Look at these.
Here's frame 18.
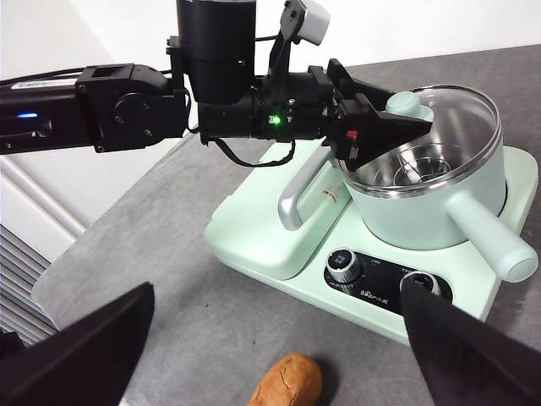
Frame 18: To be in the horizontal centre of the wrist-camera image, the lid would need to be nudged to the left.
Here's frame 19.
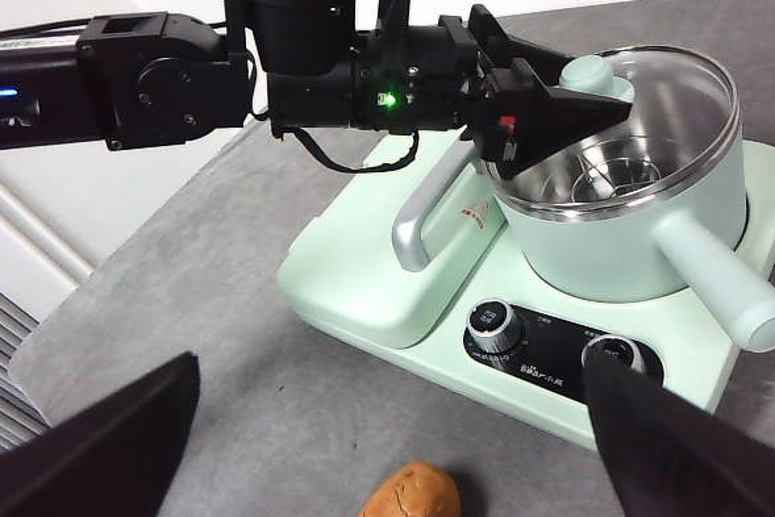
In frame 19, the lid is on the right.
